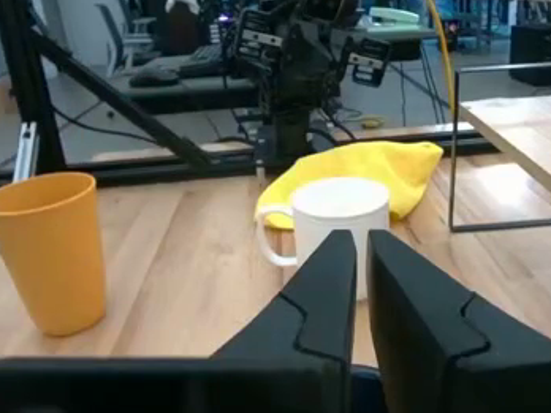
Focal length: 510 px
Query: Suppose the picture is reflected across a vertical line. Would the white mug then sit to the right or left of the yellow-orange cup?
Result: left
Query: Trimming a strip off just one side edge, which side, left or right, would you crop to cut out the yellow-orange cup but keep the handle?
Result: left
